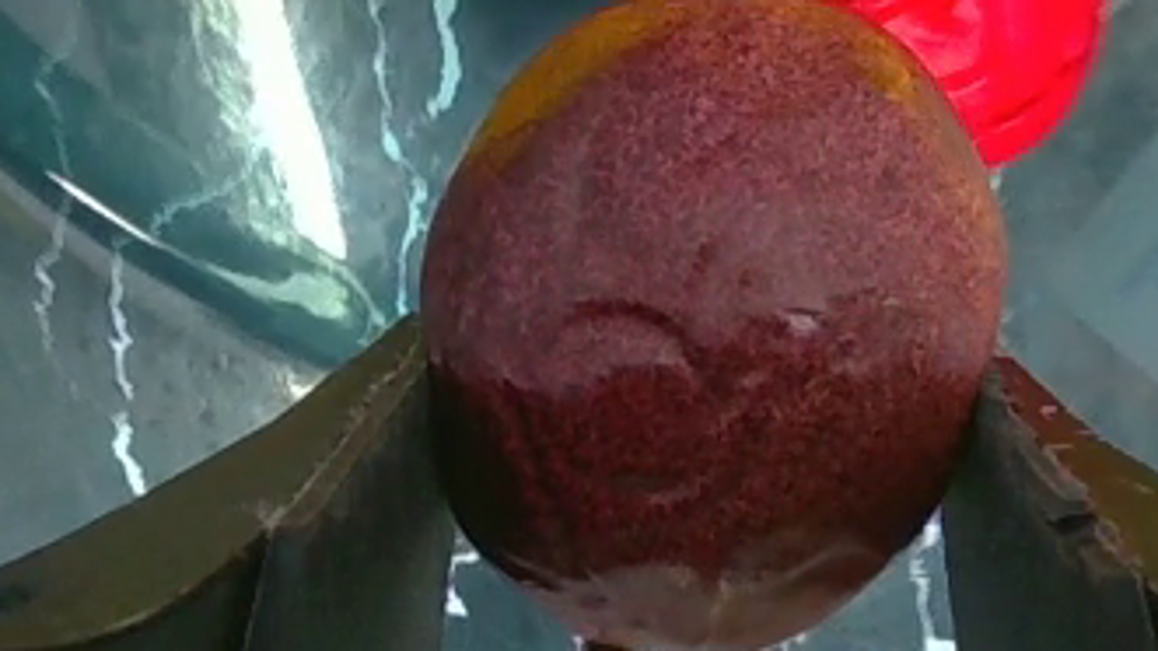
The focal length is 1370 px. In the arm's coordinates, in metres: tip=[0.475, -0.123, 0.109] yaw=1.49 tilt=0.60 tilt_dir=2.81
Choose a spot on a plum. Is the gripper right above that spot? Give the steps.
Plum: at (715, 246)
Going straight down, the gripper lands at: (708, 364)
Offset right in the picture ~ -0.005 m
Offset up in the picture ~ 0.024 m
Picture right, in the arm's axes = (cos(yaw), sin(yaw)) = (cos(1.49), sin(1.49)) = (0.081, 0.997)
Picture up, in the arm's axes = (-sin(yaw), cos(yaw)) = (-0.997, 0.081)
Move = offset right * picture right + offset up * picture up = -0.005 * (0.081, 0.997) + 0.024 * (-0.997, 0.081) = (-0.024, -0.003) m
Goal = tip + move = (0.475, -0.123) + (-0.024, -0.003) = (0.451, -0.126) m
Length of the move = sqrt((-0.024)**2 + (-0.003)**2) = 0.024 m
Lined up (within 0.02 m)? 0.024 >= 0.02, so no
